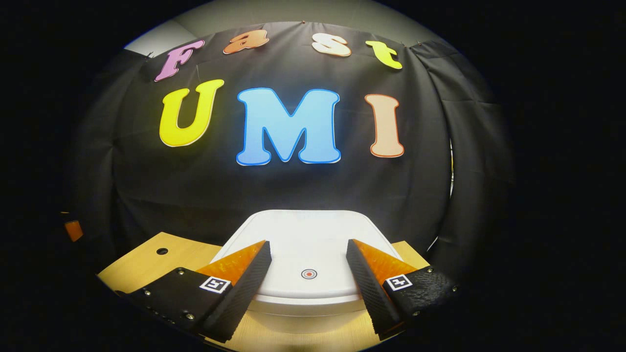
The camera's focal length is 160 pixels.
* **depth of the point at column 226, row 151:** 44.9 centimetres
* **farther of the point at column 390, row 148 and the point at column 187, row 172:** the point at column 390, row 148
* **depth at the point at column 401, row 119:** 52.2 centimetres
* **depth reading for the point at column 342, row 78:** 47.7 centimetres
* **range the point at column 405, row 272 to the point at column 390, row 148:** 55.2 centimetres
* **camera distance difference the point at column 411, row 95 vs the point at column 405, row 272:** 43.2 centimetres
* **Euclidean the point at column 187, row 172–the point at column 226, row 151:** 18.2 centimetres
